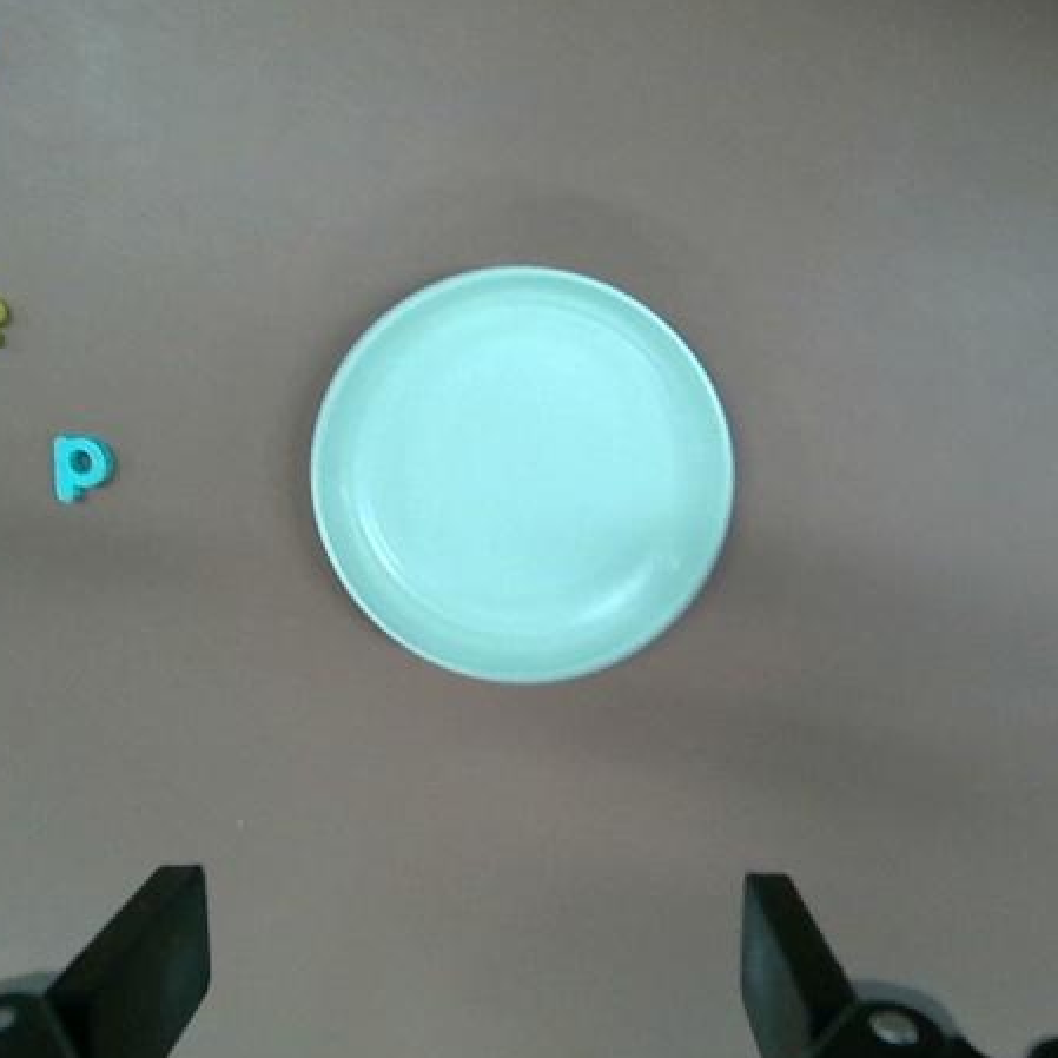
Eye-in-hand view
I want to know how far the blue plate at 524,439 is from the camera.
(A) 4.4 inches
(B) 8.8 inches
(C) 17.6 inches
C
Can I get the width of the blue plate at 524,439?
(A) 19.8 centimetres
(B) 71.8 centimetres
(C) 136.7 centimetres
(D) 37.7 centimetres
A
